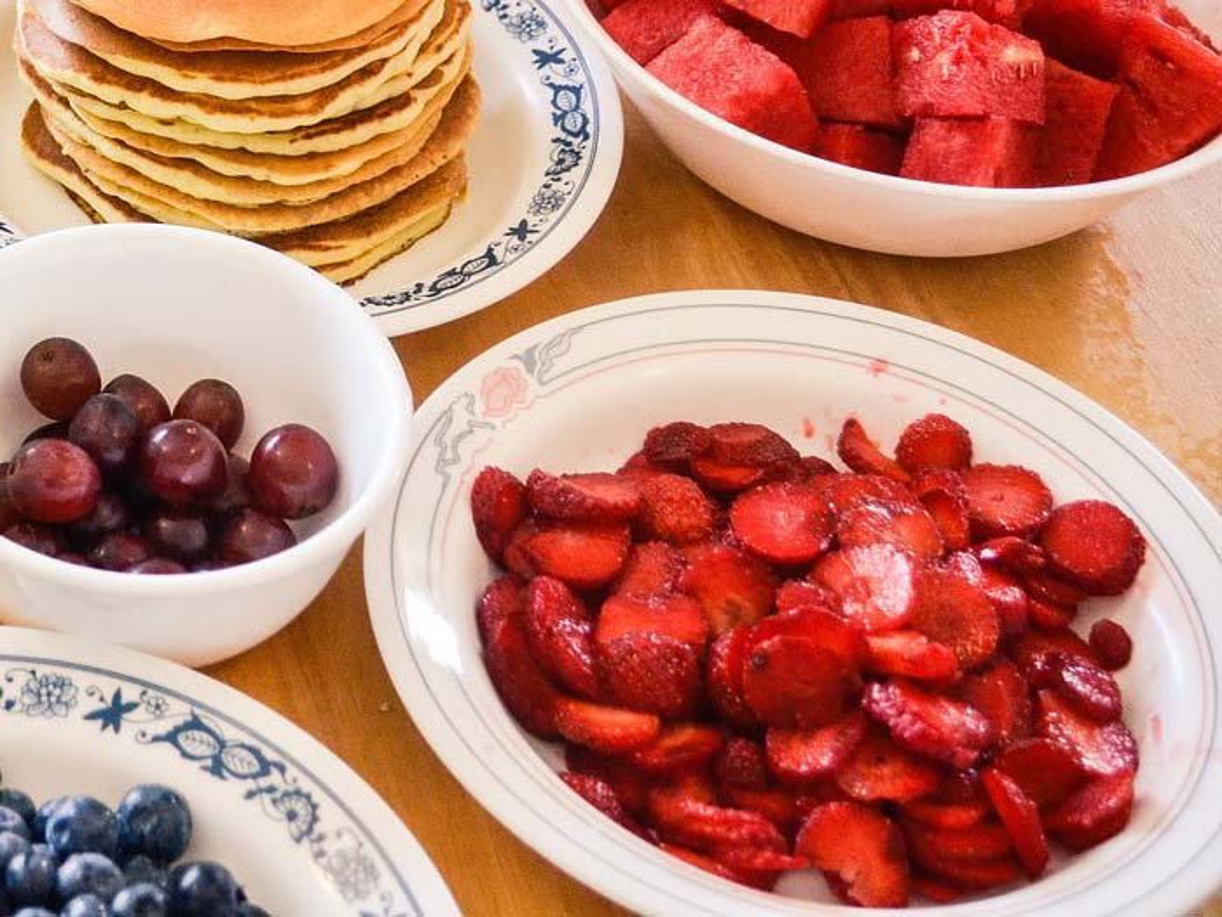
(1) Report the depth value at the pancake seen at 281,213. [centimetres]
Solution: In camera coordinates, the pancake seen at 281,213 has a depth of 55.6 cm.
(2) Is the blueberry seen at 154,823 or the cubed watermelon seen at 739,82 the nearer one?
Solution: Comparing the blueberry seen at 154,823 and the cubed watermelon seen at 739,82, the smaller distance from the camera belongs to the blueberry.
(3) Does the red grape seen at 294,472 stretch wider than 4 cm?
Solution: no
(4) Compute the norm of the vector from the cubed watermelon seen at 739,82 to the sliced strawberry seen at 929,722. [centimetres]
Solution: The direct distance between the cubed watermelon seen at 739,82 and the sliced strawberry seen at 929,722 works out to 20.6 cm.
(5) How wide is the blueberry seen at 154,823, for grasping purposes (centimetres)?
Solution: The true width of the blueberry seen at 154,823 is 1.6 cm.
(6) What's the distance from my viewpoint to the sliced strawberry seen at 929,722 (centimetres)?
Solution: The sliced strawberry seen at 929,722 sits 46.3 cm from the camera.
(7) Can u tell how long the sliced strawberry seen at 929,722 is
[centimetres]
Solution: Based on the photo, the length of the sliced strawberry seen at 929,722 is estimated at 2.8 cm.
